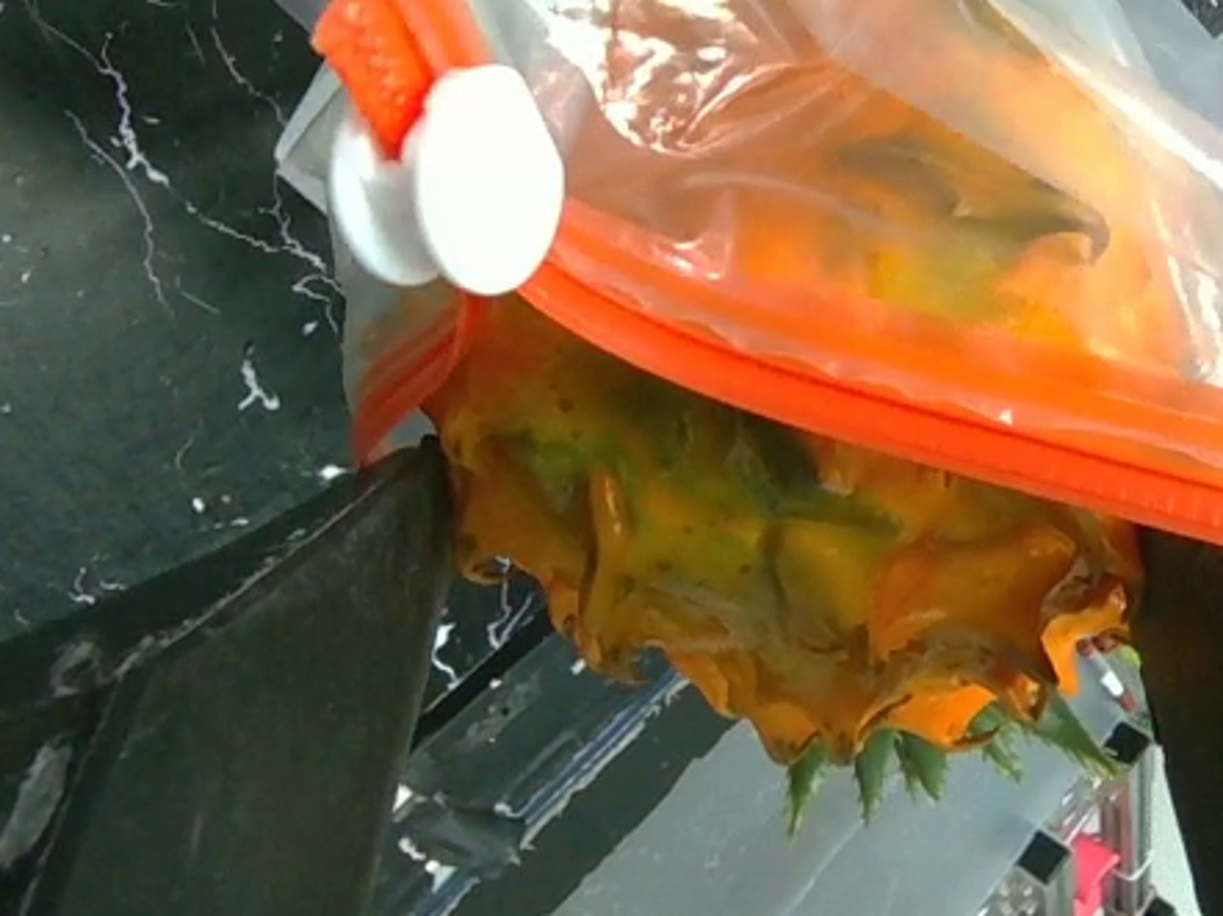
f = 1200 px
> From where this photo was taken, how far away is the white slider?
Estimated at 8.9 centimeters.
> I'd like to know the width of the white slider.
It measures about 1.8 centimeters.
